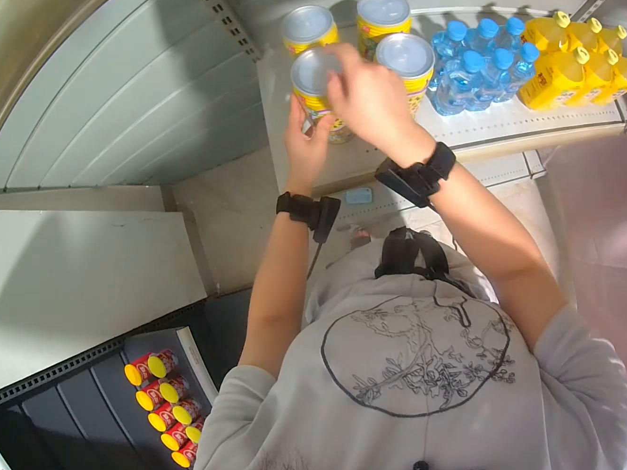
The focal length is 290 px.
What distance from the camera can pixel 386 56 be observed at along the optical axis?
0.314m

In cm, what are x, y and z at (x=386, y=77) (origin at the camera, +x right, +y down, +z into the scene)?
(6.6, -15.1, 24.1)

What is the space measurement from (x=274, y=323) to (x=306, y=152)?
9.06 inches

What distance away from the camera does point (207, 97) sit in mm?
714

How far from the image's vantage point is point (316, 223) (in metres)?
0.417

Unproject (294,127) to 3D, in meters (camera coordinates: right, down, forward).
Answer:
(-0.030, -0.151, 0.392)

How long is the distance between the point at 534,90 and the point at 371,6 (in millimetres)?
357

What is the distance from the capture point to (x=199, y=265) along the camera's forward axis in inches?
56.16

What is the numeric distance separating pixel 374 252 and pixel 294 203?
5.29 inches

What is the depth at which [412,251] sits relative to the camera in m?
0.396

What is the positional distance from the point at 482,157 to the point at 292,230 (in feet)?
1.413

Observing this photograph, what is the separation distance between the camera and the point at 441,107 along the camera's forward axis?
0.467 m

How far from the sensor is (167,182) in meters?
1.286

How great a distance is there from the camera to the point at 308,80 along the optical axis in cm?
33.3

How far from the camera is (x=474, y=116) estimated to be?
46.4 centimetres

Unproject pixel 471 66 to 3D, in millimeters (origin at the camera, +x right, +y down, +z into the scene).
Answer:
(222, -245, 322)
